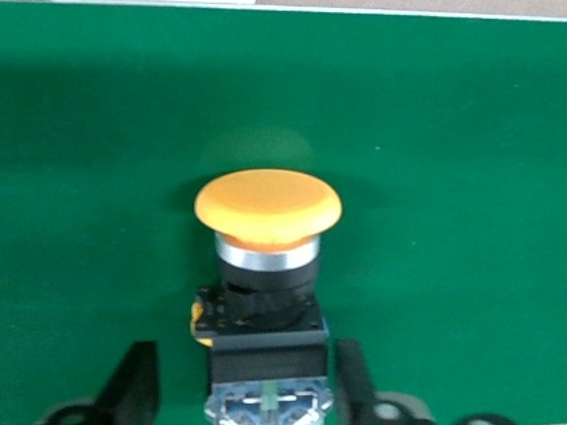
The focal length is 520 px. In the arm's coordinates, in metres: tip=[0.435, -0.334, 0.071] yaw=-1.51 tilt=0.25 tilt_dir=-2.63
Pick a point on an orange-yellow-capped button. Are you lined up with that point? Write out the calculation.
Orange-yellow-capped button: pixel (267, 210)
Where the gripper would land: (246, 367)
Offset right in the image ≈ 0.007 m
Offset up in the image ≈ 0.057 m
Image right, in the arm's axes = (cos(yaw), sin(yaw)) = (cos(-1.51), sin(-1.51)) = (0.061, -0.998)
Image up, in the arm's axes = (-sin(yaw), cos(yaw)) = (0.998, 0.061)
Move = offset right × image right + offset up × image up = 0.007 × (0.061, -0.998) + 0.057 × (0.998, 0.061) = (0.057, -0.004) m
Target = tip + move = (0.435, -0.334) + (0.057, -0.004) = (0.492, -0.338) m
Length of the move = √(0.057² + (-0.004)²) = 0.057 m
Lined up (within 0.02 m)? 0.057 ≥ 0.02, so no
